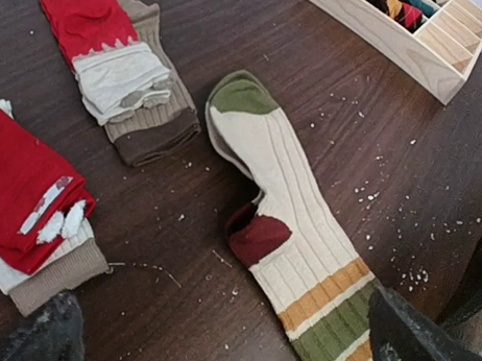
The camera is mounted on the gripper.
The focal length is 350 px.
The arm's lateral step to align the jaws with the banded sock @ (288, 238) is two inches right.
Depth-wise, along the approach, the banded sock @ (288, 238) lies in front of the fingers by five inches.
